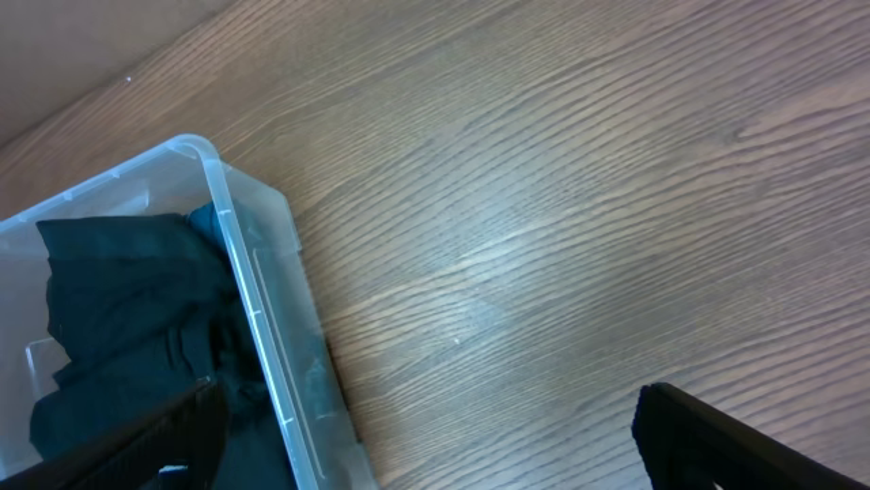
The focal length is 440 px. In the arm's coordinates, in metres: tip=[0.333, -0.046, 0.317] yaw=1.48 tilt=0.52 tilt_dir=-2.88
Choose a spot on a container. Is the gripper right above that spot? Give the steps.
Container: at (177, 177)
Spot straight below the gripper: (499, 299)
Offset right in the picture ≈ -0.271 m
Offset up in the picture ≈ 0.104 m
Picture right, in the arm's axes = (cos(yaw), sin(yaw)) = (cos(1.48), sin(1.48)) = (0.091, 0.996)
Picture up, in the arm's axes = (-sin(yaw), cos(yaw)) = (-0.996, 0.091)
Move = offset right × picture right + offset up × picture up = -0.271 × (0.091, 0.996) + 0.104 × (-0.996, 0.091) = (-0.128, -0.260) m
New position = tip + move = (0.333, -0.046) + (-0.128, -0.260) = (0.205, -0.306) m
Length of the move = √((-0.128)² + (-0.260)²) = 0.290 m
Lined up (within 0.02 m)? 0.290 ≥ 0.02, so no
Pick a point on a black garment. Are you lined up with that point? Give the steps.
Black garment: at (150, 328)
Spot straight below the gripper: (499, 299)
Offset right in the picture ≈ -0.290 m
Offset up in the picture ≈ -0.025 m
Picture right, in the arm's axes = (cos(yaw), sin(yaw)) = (cos(1.48), sin(1.48)) = (0.091, 0.996)
Picture up, in the arm's axes = (-sin(yaw), cos(yaw)) = (-0.996, 0.091)
Move = offset right × picture right + offset up × picture up = -0.290 × (0.091, 0.996) + (-0.025) × (-0.996, 0.091) = (-0.001, -0.291) m
New position = tip + move = (0.333, -0.046) + (-0.001, -0.291) = (0.332, -0.337) m
Length of the move = √((-0.001)² + (-0.291)²) = 0.291 m
Lined up (within 0.02 m)? 0.291 ≥ 0.02, so no
